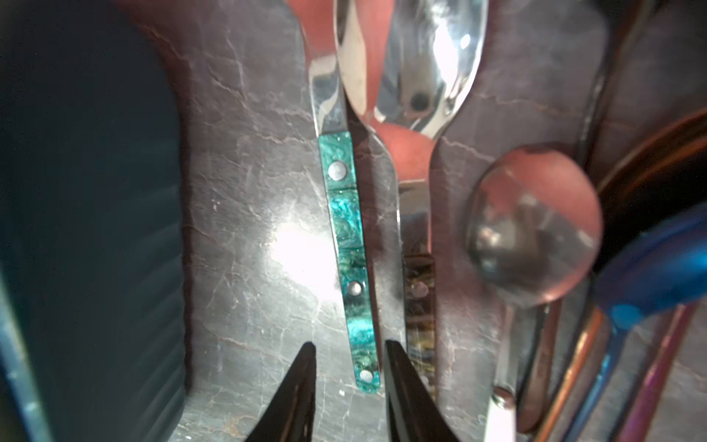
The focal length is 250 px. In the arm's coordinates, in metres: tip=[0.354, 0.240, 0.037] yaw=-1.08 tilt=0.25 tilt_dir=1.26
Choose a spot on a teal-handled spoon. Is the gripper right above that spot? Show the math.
Teal-handled spoon: pixel (346, 229)
Going straight down, the gripper lands at: (356, 328)
Error right in the image ≈ -0.004 m
Error up in the image ≈ 0.044 m
Image right, in the arm's axes = (cos(yaw), sin(yaw)) = (cos(-1.08), sin(-1.08)) = (0.471, -0.882)
Image up, in the arm's axes = (-sin(yaw), cos(yaw)) = (0.882, 0.471)
Move = error right × image right + error up × image up = -0.004 × (0.471, -0.882) + 0.044 × (0.882, 0.471) = (0.037, 0.024) m
Goal = tip + move = (0.354, 0.240) + (0.037, 0.024) = (0.391, 0.264) m
Distance to move = √(0.037² + 0.024²) = 0.044 m
Lined up (within 0.02 m)? 0.044 ≥ 0.02, so no
